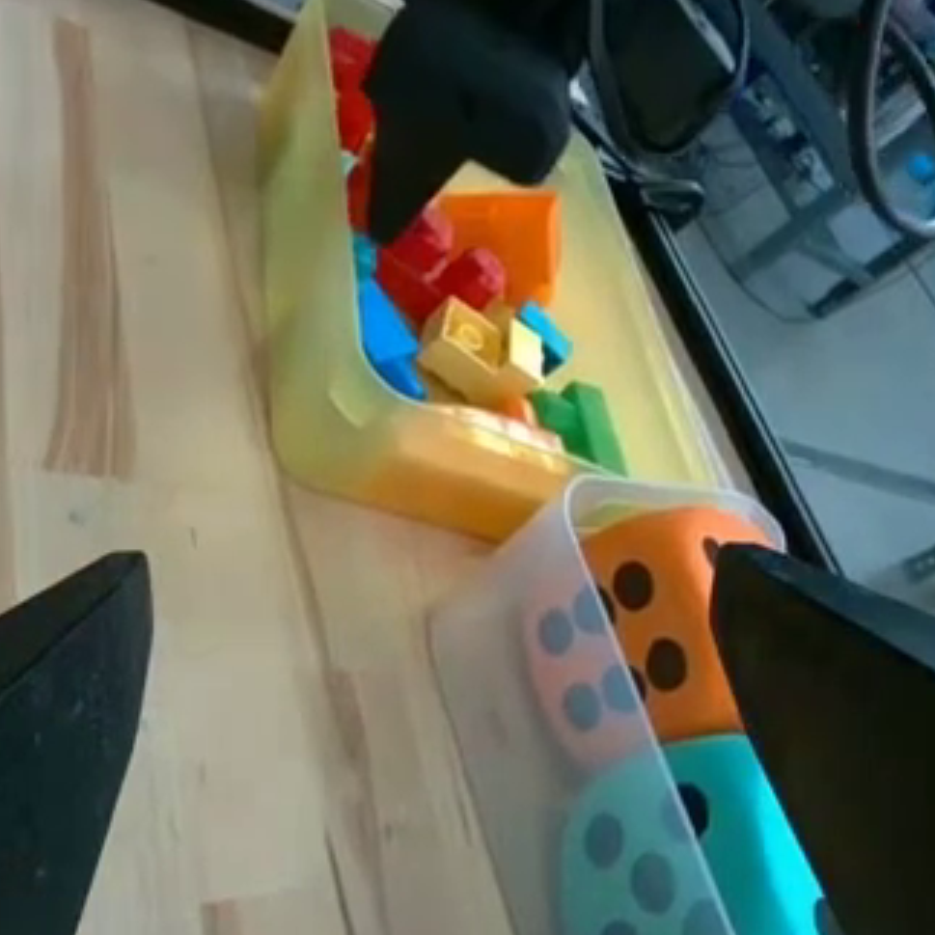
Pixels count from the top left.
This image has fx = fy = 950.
Q1. A vertical partition drawn in the image halfway between the red block @ (470,282) and the teal die @ (644,913) splits the picture in two. Which part holds the red block @ (470,282): right or left?
A. left
B. right
A1. A. left

Q2. If a flashlight at the teal die @ (644,913) were aimed straight at the red block @ (470,282), which way across the photo would its beam point, left or right?
A. left
B. right
A2. A. left

Q3. Which of the red block @ (470,282) or the teal die @ (644,913) could a straight wire from the camera reach only using the longer length?
A. the red block
B. the teal die
A3. A. the red block

Q4. Suppose a depth-based mist overlay is applied to the picture. Which of the teal die @ (644,913) or the red block @ (470,282) would be hidden more by the mist?
A. the teal die
B. the red block
A4. B. the red block

